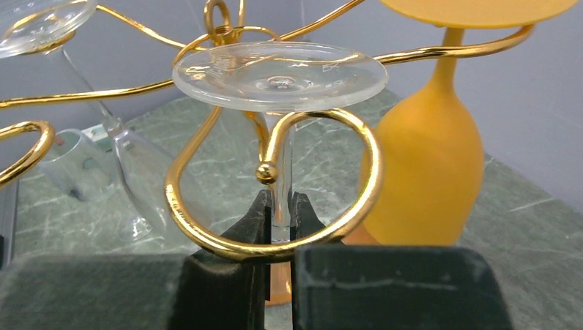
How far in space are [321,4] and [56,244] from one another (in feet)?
2.243

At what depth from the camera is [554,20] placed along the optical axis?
12.72 inches

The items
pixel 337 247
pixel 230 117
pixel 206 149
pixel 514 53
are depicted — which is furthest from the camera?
pixel 230 117

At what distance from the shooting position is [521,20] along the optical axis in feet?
0.334

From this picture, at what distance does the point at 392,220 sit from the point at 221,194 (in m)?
0.360

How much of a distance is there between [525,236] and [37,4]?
0.514 m

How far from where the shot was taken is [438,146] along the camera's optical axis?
0.168 m

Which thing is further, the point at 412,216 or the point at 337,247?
the point at 412,216

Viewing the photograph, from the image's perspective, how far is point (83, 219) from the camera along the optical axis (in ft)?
1.764

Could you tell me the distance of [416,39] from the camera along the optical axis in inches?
19.86

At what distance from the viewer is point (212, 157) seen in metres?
0.580

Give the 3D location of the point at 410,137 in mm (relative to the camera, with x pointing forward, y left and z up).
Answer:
(173, -66, 15)

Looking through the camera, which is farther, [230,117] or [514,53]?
[230,117]

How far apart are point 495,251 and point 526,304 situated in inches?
2.51

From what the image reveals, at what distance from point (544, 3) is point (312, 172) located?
0.420 meters

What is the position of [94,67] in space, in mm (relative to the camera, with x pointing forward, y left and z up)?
(631, 391, 193)

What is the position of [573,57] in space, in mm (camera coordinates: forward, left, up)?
(324, -300, 114)

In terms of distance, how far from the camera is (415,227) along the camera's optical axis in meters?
0.202

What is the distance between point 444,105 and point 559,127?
321mm

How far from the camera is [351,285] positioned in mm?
32

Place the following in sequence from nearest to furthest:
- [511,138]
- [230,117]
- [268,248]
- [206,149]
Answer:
[268,248] < [511,138] < [206,149] < [230,117]

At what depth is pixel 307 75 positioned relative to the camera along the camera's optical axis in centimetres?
10.8

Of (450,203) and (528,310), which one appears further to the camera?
(528,310)
